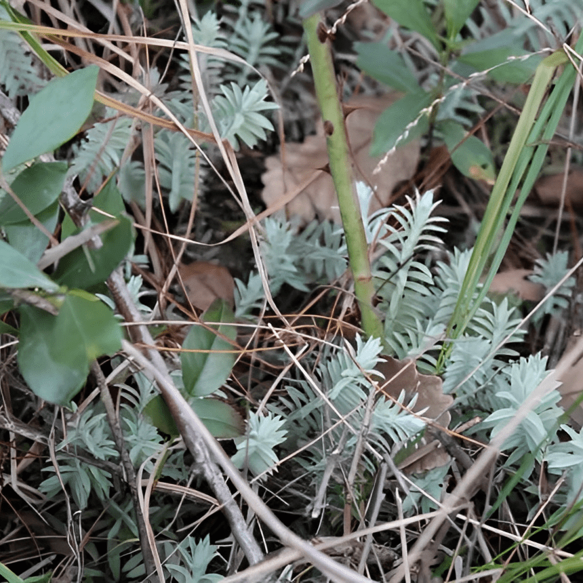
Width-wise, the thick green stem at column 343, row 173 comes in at 8 millimeters.
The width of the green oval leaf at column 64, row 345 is 29 millimeters.
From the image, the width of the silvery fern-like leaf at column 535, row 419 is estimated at 31 millimeters.
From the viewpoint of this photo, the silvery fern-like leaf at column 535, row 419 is 376 millimeters away.
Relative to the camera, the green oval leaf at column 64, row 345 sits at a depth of 286 millimeters.
